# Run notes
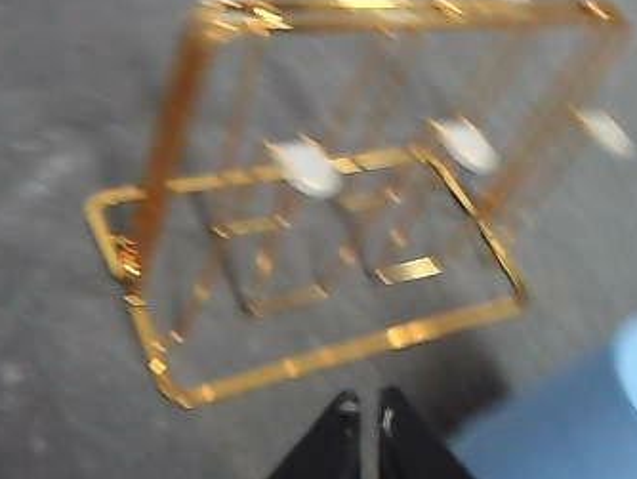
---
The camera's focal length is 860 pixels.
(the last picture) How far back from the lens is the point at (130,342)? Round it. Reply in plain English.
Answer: Roughly 17 inches.
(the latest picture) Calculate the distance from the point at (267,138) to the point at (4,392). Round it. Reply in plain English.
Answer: approx 9 inches
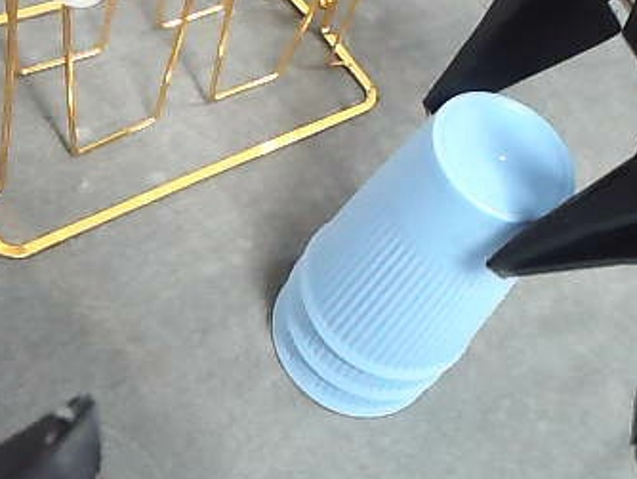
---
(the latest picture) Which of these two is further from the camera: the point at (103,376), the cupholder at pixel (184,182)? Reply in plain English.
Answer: I'd go with the cupholder at pixel (184,182).
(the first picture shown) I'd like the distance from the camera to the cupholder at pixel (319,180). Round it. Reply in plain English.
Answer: It's roughly 13 inches from the lens.
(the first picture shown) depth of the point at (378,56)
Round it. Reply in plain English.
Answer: Somewhere near 25 inches.
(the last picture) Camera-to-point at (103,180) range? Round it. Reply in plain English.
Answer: That's 17 inches.
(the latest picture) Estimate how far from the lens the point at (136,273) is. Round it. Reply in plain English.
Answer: Around 16 inches.
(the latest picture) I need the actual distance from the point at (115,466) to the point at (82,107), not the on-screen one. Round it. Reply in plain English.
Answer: About 7 inches, straight-line.
